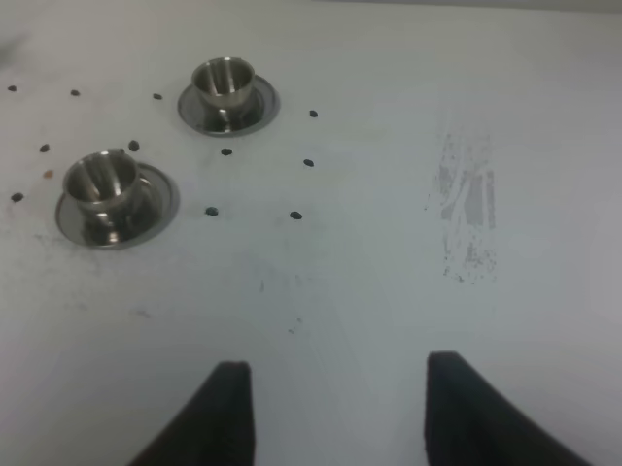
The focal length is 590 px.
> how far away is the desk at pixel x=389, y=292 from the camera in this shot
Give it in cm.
43.2
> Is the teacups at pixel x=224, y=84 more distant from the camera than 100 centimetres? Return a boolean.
false
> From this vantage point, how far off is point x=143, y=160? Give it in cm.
52.7
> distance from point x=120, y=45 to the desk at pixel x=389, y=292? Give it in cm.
42.2
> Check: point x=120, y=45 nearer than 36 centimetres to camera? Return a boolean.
false
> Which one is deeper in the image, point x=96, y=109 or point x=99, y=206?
point x=96, y=109
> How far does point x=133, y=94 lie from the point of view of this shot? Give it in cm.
58.9
